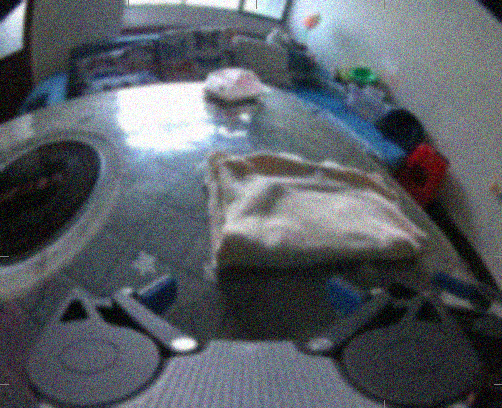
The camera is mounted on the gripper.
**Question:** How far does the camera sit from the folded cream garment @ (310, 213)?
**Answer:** Roughly 23.3 cm

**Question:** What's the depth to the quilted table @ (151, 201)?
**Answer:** Roughly 23.3 cm

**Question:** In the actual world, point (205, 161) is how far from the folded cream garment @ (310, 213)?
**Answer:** Roughly 15.8 cm

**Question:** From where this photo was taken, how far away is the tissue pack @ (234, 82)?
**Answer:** Roughly 43.6 cm

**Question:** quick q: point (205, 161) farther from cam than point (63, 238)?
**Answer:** Yes

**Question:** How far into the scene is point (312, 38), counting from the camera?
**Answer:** Roughly 210.5 cm

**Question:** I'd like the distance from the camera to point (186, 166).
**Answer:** Roughly 28.4 cm

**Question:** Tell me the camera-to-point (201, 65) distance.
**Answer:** Roughly 150.9 cm

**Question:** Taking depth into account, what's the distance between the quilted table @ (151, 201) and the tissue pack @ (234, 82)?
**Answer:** Roughly 35.0 cm

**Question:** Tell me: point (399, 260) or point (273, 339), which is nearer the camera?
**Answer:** Point (273, 339)

